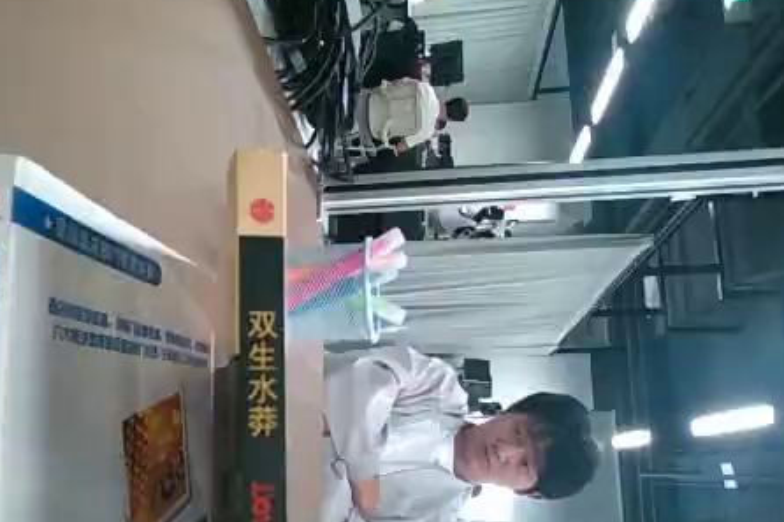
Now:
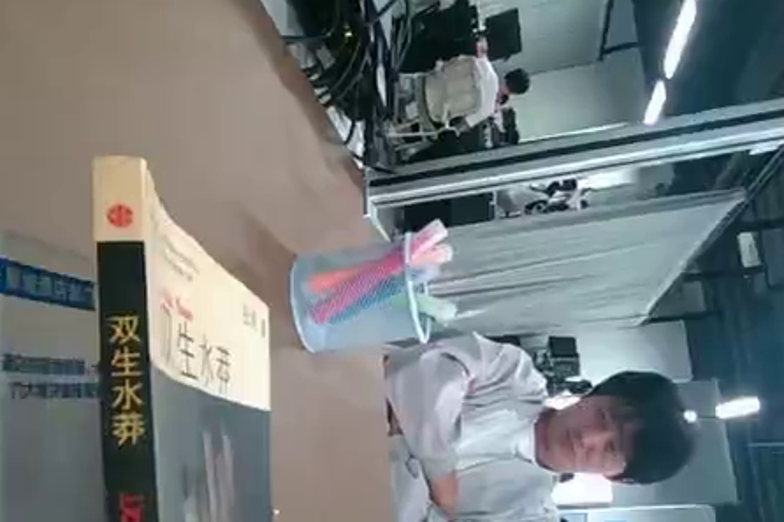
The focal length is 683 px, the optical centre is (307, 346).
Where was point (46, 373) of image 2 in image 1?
[79, 320]
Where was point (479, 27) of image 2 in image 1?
[424, 52]
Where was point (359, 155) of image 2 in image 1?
[316, 160]
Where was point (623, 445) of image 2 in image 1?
[535, 461]
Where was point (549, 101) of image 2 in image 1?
[485, 132]
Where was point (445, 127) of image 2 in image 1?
[384, 145]
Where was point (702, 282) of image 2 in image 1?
[608, 318]
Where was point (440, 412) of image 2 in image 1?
[369, 417]
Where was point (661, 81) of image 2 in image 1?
[587, 126]
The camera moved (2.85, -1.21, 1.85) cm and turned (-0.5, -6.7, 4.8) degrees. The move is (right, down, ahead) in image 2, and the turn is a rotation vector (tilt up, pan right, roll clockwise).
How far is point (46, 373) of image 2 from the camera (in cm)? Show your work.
Same point in image 1: (79, 320)
Lens distortion: small
With the camera's turn undone = (79, 320) rotated by (0.5, 6.7, -4.8) degrees = (163, 330)
Disparity in x = 163 - 46 = 117 px
Pixels from centre = 163 - 307 = -144 px
Depth = (focal length * move right - pixels from centre * move ahead) / disparity = (683 * 2.85 - (-144) * 1.85) / 117 = (1946.55 - (-266.4)) / 117 = 2212.95 / 117 = 18.9 cm
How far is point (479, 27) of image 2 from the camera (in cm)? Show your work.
Same point in image 1: (424, 52)
Lens distortion: small
With the camera's turn undone = (424, 52) rotated by (0.5, 6.7, -4.8) degrees = (482, 25)
Disparity in x = 482 - 479 = 3 px, too small to triangulate
Depth ≈ 565.9 cm
